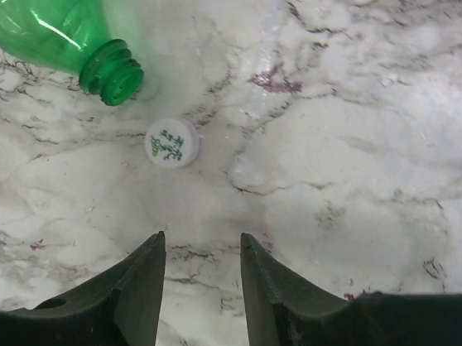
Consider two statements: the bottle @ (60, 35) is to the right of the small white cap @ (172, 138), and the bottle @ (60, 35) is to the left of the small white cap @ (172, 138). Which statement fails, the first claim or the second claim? the first claim
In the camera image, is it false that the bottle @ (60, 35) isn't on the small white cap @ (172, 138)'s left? yes
